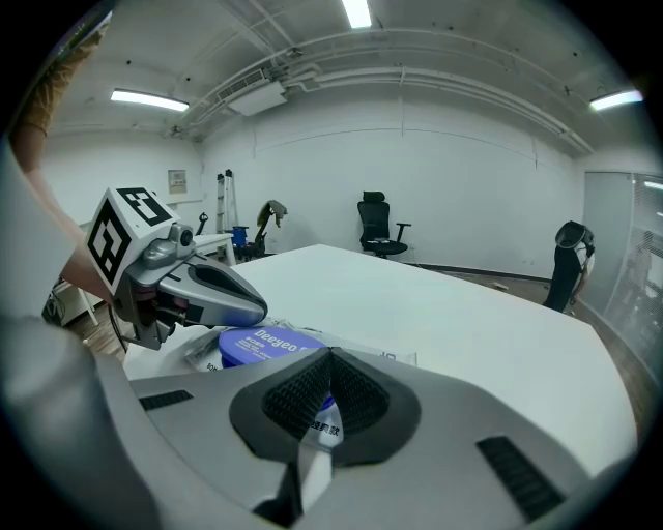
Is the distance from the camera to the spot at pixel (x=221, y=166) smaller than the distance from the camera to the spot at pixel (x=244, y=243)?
Nope

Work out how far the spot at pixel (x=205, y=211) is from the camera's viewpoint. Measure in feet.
10.2

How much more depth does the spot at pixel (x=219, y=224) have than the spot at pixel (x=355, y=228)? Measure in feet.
1.3

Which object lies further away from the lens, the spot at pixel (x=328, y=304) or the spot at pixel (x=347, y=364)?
spot at pixel (x=328, y=304)

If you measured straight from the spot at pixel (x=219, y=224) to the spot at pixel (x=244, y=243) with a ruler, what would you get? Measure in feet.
4.6

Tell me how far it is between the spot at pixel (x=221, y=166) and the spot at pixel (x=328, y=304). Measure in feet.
13.2

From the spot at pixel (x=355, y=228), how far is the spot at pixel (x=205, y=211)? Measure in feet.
12.0

